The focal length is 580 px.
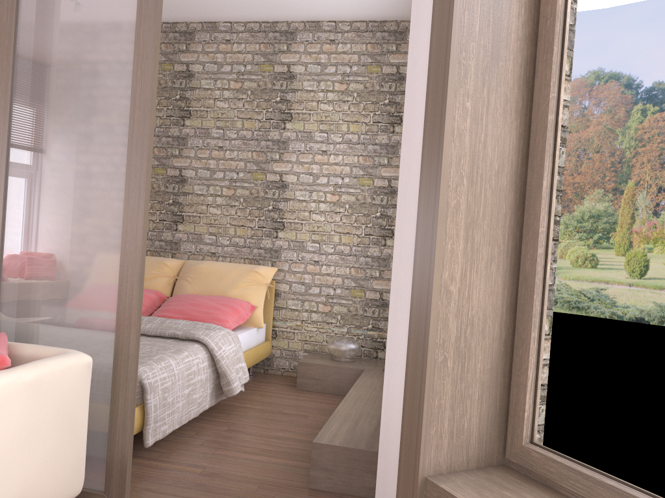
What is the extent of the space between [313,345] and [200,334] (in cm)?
155

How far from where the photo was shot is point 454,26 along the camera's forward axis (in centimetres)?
194

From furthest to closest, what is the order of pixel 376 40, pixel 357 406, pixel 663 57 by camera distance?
pixel 376 40 → pixel 357 406 → pixel 663 57

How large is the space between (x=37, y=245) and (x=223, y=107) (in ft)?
10.3

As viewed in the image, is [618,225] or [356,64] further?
[356,64]

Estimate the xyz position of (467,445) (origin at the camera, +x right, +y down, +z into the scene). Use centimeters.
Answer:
(48, 70, 206)

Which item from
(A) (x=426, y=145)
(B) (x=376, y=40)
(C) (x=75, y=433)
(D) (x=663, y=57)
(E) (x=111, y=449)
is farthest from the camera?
(B) (x=376, y=40)

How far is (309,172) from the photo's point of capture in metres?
5.23

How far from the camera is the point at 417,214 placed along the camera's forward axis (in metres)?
2.05

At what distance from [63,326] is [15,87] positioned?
3.60 feet

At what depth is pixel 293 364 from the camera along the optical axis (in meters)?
5.26

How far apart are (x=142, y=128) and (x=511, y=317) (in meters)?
1.69

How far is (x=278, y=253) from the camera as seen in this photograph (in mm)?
5288

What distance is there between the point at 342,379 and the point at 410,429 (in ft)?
9.00

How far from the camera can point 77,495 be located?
7.52ft

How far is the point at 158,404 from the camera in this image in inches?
124

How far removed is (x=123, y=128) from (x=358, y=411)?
2.10m

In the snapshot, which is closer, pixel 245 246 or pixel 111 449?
pixel 111 449

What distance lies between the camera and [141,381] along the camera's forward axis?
305 cm

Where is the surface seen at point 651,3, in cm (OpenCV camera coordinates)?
(96, -74, 174)

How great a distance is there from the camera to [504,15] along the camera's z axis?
6.70ft

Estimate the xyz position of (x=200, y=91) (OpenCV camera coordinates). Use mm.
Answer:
(-1249, -1489, 5444)

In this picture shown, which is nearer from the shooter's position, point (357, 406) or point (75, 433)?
point (75, 433)
